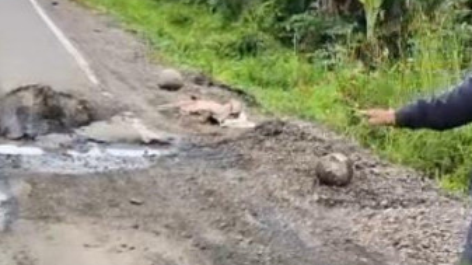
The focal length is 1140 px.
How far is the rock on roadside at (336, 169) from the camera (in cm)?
769.1
